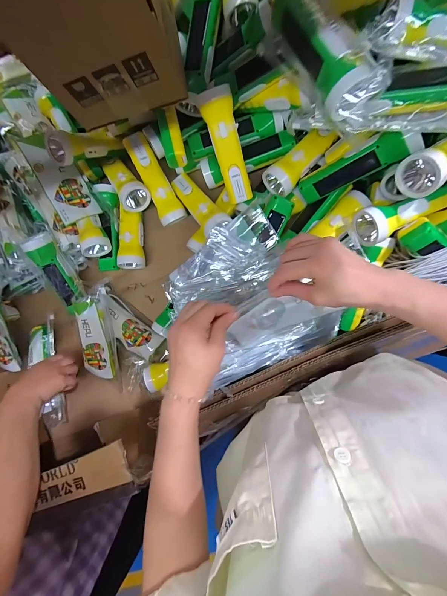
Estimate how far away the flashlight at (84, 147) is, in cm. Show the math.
Edge pixels: (45, 143), (123, 148)
True size ≈ 14.2 cm
Apparent size = √((123 - 45)² + (148 - 143)²) = 78 px
Focal length ≈ 280 px
Distance from the camera = focal length · true size / apparent size = 280 · 14.2 / 78 = 51.0 cm
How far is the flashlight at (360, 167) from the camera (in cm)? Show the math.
Edge pixels: (298, 191), (419, 133)
True size ≈ 20.1 cm
Apparent size = √((419 - 298)² + (191 - 133)²) = 134 px
Distance from the camera = focal length · true size / apparent size = 280 · 20.1 / 134 = 42.0 cm
